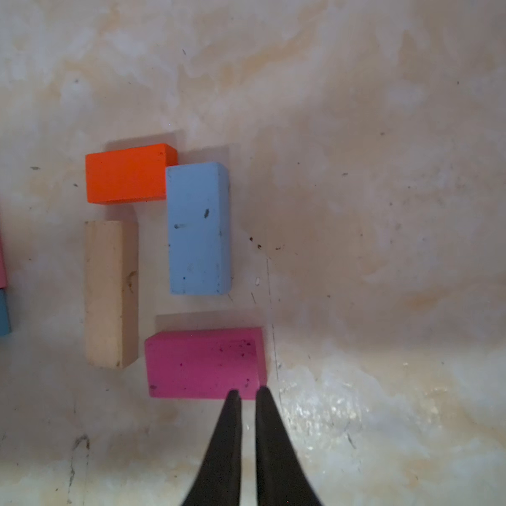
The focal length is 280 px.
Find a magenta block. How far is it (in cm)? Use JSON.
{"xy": [200, 364], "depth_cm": 14.2}
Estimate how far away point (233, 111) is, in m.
0.150
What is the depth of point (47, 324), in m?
0.184
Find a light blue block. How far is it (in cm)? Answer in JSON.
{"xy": [197, 185], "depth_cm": 14.0}
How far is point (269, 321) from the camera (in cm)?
14.7
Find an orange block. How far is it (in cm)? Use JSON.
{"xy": [127, 173], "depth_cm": 15.2}
